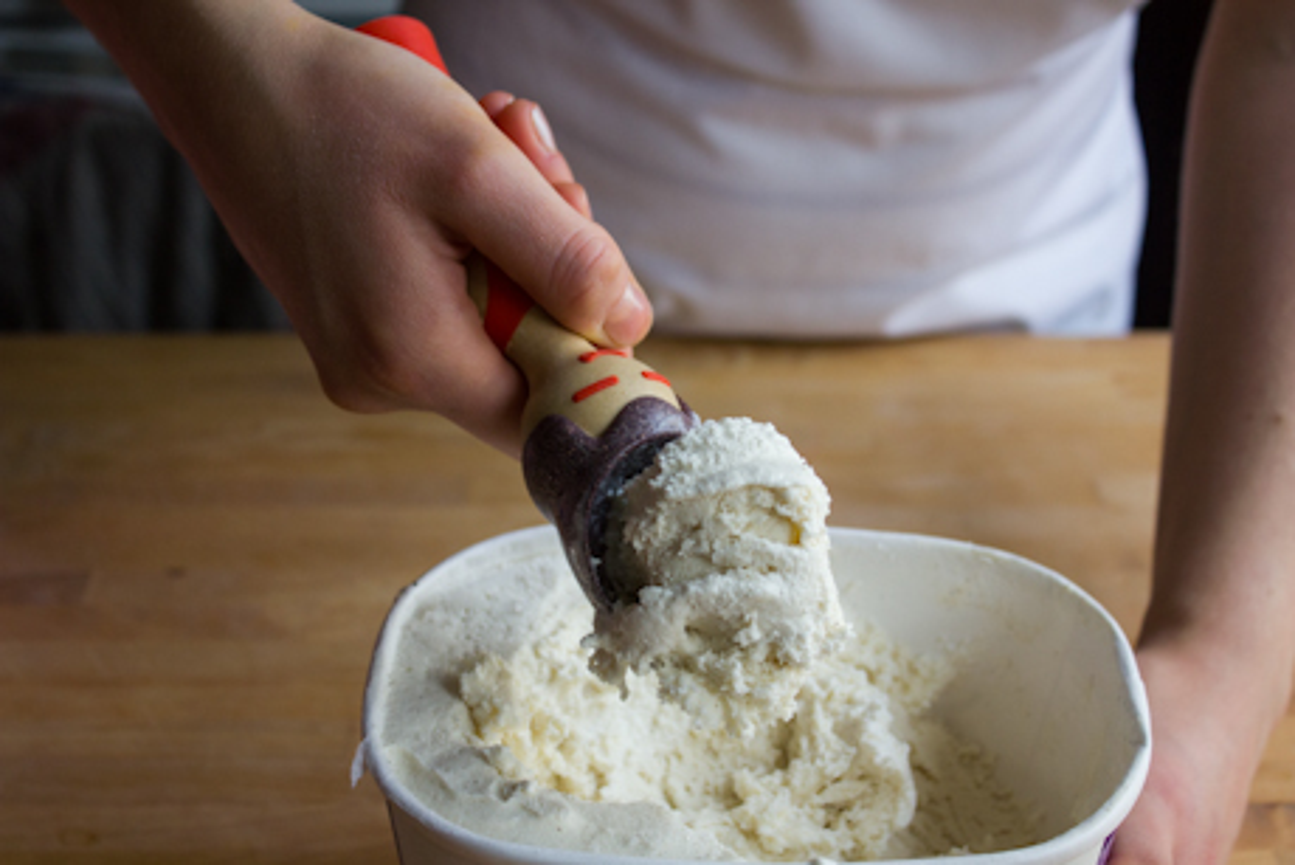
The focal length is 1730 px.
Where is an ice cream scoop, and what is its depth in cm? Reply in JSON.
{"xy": [564, 398], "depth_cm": 46.0}
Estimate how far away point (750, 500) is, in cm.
44.2
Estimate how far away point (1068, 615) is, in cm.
50.8
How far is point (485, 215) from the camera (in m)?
0.48
